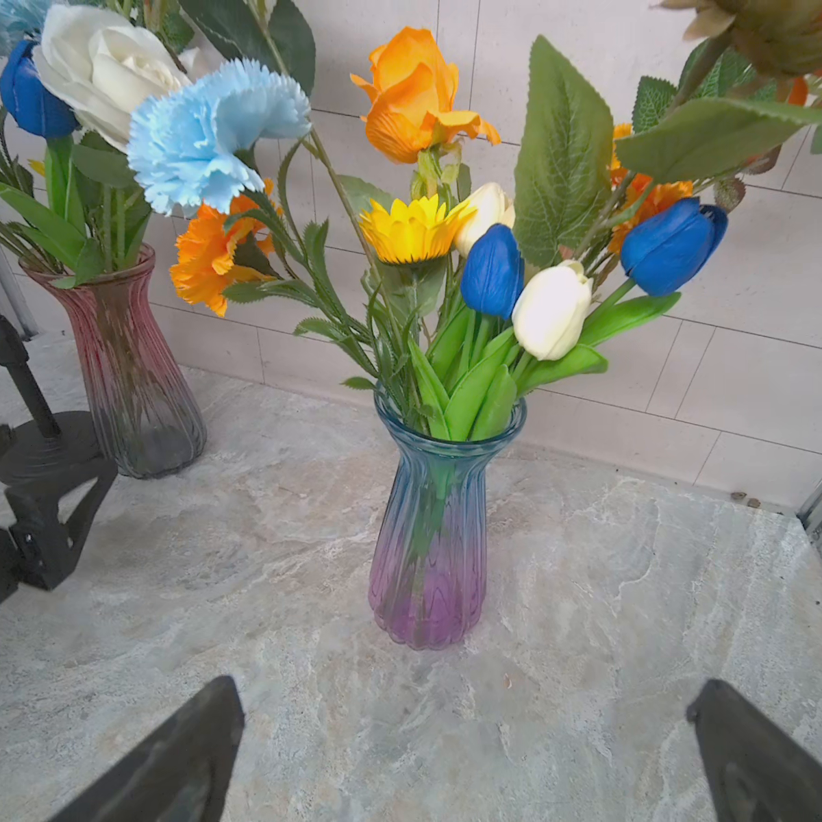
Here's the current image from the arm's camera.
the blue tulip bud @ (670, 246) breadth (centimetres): 3.0
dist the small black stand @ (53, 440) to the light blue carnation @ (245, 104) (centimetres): 51.3
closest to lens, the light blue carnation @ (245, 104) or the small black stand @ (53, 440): light blue carnation
